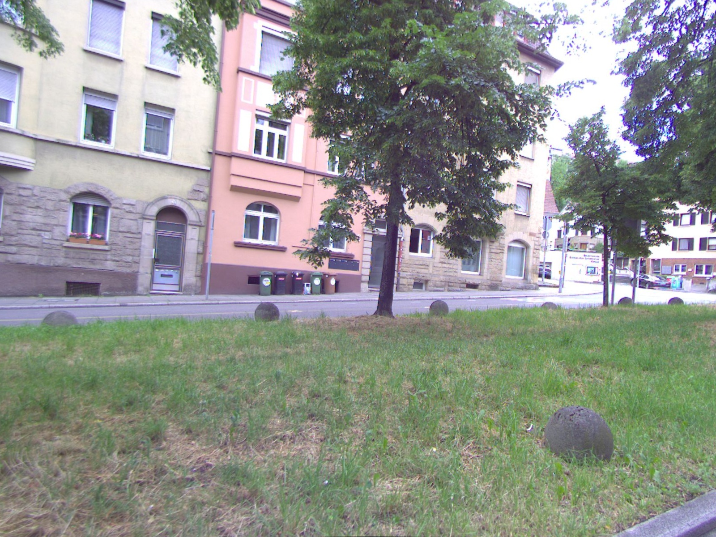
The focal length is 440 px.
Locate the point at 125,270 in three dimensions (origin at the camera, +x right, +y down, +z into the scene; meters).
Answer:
(-8.19, 0.09, 15.85)

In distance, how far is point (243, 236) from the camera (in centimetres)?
1801

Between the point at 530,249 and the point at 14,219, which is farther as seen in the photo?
the point at 530,249

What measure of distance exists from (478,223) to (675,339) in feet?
12.9

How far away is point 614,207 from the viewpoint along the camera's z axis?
12.3 meters

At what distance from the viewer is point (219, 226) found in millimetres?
17377

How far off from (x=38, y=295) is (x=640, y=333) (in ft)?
53.8

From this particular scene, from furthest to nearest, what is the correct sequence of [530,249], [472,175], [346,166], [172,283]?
[530,249] → [172,283] → [472,175] → [346,166]

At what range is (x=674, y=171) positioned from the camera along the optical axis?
1672 centimetres

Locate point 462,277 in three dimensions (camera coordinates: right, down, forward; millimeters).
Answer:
(5609, 478, 23304)

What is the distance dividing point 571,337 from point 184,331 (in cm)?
595

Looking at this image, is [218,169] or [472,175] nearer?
[472,175]

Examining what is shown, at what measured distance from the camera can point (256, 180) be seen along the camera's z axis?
1777cm

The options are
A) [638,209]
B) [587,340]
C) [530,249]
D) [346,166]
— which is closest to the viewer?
[587,340]

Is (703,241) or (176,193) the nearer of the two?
(176,193)

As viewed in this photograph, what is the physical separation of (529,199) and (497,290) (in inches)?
269

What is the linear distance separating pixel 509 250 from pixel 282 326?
21.6 metres

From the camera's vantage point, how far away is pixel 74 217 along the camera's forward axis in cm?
1569

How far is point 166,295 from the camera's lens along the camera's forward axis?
1538cm

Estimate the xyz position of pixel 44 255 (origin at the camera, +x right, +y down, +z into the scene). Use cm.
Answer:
(-1028, -42, 1482)

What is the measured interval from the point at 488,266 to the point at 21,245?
20.5m

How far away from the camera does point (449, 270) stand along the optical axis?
2286 centimetres

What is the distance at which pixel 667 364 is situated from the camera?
5.68 m
